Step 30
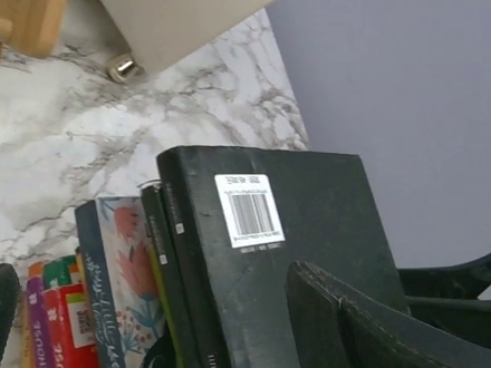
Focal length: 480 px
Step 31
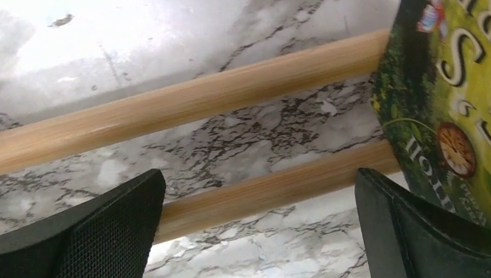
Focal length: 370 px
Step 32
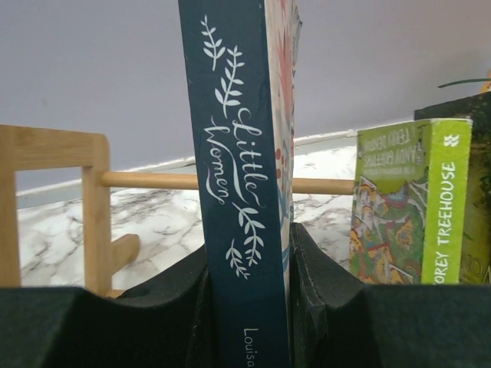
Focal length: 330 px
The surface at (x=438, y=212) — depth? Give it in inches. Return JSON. {"estimate_in": 7.0}
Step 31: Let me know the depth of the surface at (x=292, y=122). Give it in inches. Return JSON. {"estimate_in": 7.3}
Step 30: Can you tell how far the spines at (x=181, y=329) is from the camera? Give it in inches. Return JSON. {"estimate_in": 7.7}
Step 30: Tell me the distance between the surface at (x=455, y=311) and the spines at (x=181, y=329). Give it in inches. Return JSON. {"estimate_in": 8.3}
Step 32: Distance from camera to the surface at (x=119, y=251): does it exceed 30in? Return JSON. {"estimate": false}
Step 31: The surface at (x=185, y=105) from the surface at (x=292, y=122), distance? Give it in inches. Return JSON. {"estimate_in": 2.5}
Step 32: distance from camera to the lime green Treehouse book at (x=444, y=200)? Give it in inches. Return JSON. {"estimate_in": 6.9}
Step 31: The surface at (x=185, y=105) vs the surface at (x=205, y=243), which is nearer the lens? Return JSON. {"estimate": "surface at (x=185, y=105)"}
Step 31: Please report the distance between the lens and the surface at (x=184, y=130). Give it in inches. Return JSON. {"estimate_in": 7.2}
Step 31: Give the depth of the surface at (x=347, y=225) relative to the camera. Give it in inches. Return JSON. {"estimate_in": 8.1}
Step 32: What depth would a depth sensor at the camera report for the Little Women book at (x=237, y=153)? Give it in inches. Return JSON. {"estimate_in": 3.2}
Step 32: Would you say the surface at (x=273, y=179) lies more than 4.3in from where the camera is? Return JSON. {"estimate": false}
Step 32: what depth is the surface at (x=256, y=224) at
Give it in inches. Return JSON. {"estimate_in": 3.4}
